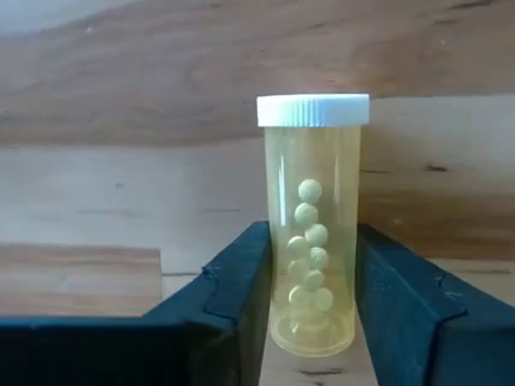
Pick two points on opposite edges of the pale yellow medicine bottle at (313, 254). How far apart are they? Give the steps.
True size ≈ 6.2 cm
Edge pixels: (313, 94), (313, 356)
Size in the image = 356 - 94 = 262 px
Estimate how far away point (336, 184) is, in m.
0.089
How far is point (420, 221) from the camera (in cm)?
10.5
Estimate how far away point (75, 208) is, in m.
0.126
